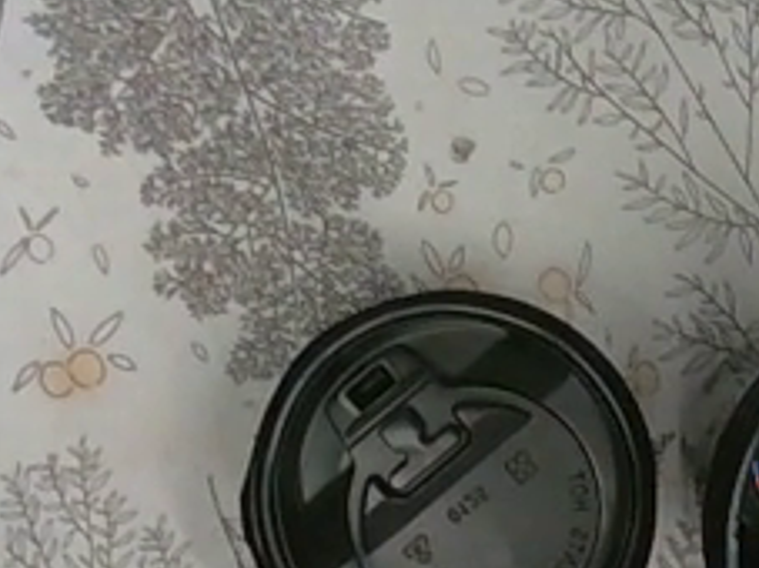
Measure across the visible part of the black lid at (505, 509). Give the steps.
True span ≈ 9.3 cm
Endpoints: (265, 415), (644, 564)
Apparent span = √((644 − 265)² + (564 − 415)²) = 407 px
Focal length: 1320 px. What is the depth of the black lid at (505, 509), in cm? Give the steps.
Depth = focal length × true span ÷ apparent span = 1320 × 9.3 ÷ 407 = 30.2 cm
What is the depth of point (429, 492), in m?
0.304
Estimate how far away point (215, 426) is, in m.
0.336
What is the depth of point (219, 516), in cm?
33.9
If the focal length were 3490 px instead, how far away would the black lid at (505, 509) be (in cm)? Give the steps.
Depth = focal length × true span ÷ apparent span = 3490 × 9.3 ÷ 407 = 79.7 cm
